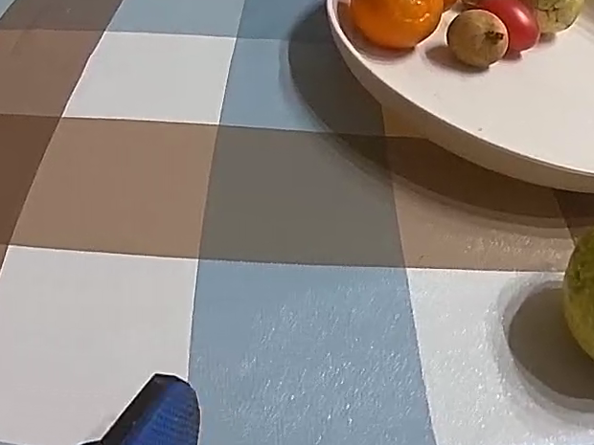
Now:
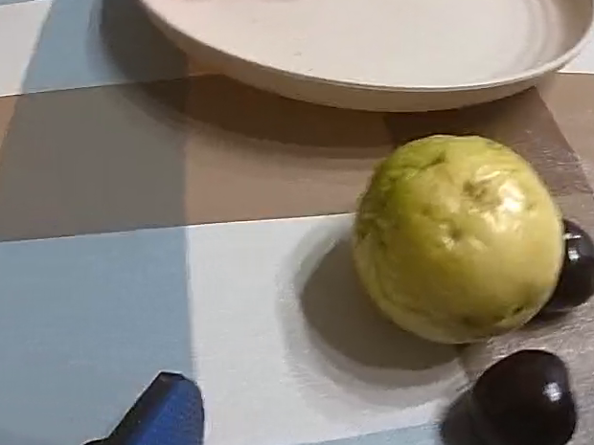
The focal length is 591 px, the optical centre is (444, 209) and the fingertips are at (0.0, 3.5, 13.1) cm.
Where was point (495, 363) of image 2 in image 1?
out of view
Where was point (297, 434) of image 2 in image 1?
out of view
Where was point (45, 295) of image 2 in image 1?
[275, 314]
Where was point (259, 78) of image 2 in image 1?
[459, 146]
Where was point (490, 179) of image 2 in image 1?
out of view
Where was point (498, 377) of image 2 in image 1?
out of view
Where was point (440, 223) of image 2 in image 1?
out of view
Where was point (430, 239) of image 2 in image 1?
out of view
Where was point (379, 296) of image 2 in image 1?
[590, 337]
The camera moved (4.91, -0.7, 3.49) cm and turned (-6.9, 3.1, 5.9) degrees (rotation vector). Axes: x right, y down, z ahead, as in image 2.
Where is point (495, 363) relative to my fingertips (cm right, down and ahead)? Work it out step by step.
Match in image 1: out of view, so can't triangulate
Estimated depth ≈ 13.2 cm
Right of the camera = (x − centre x) × depth / focal length = (495 − 444) × 13.2 / 591 = 1.1 cm
Down from the camera = (y − centre y) × depth / focal length = (363 − 209) × 13.2 / 591 = 3.4 cm
Offset = (right, down, depth) − fingertips = (1.1, 3.4, 13.2) − (0.0, 3.5, 13.1) = (1.1, -0.1, 0.1) cm
Would closing now pinch that exact spot? yes
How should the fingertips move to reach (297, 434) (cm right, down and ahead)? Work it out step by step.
Match in image 1: out of view, so can't triangulate
Estimated depth ≈ 12.4 cm
Right of the camera ≈ -3.3 cm
Down from the camera ≈ 5.1 cm
Offset = (right, down, depth) − fingertips = (-3.3, 5.1, 12.4) − (0.0, 3.5, 13.1) = (-3.3, 1.6, -0.7) cm
Would closing now pinch that exact spot? maybe
